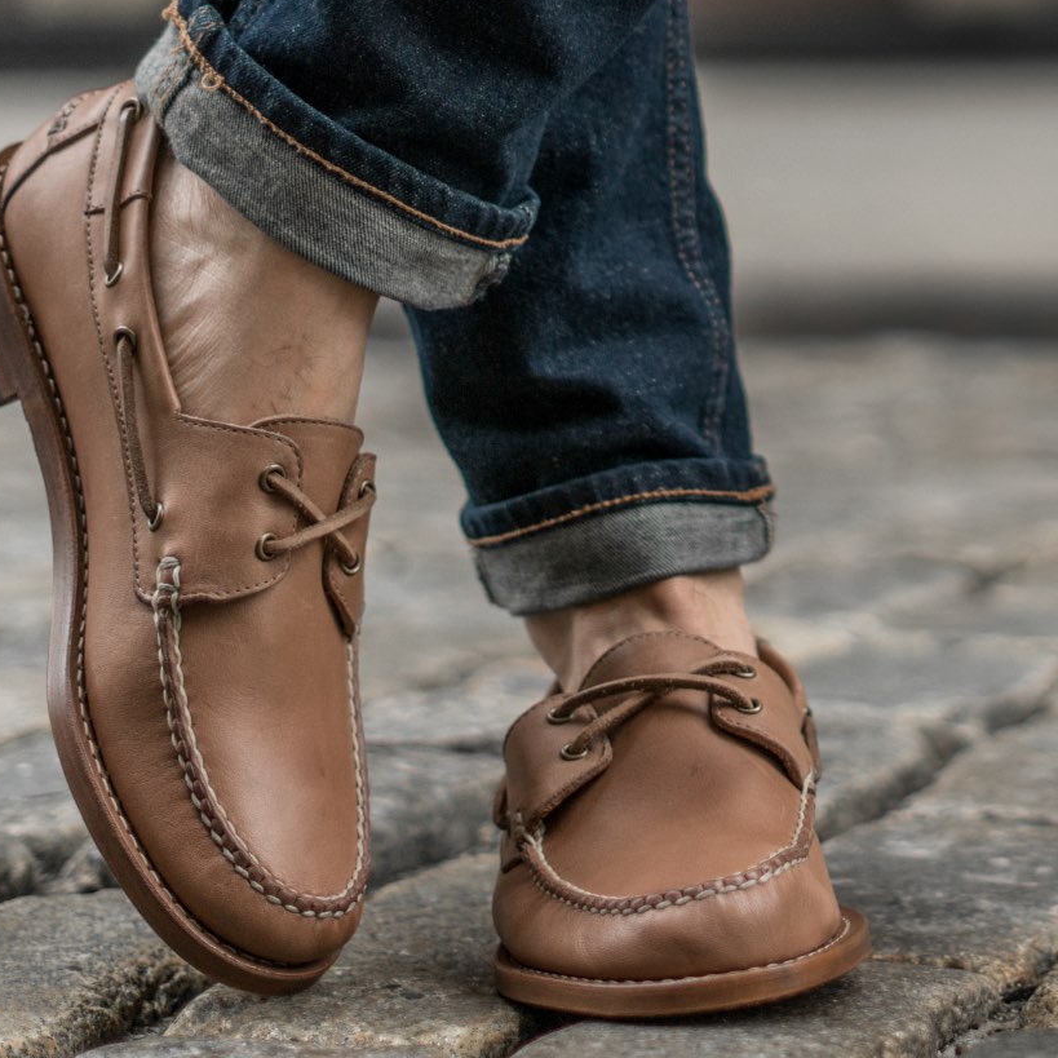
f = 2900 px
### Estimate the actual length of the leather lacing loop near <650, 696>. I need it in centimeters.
6.2 cm

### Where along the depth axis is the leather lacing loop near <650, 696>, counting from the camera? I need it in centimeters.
86.2 cm

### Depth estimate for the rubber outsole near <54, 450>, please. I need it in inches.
34.2 in

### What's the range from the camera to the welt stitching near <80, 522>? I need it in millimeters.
854 mm

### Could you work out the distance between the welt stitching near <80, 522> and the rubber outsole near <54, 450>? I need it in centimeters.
2.8 cm

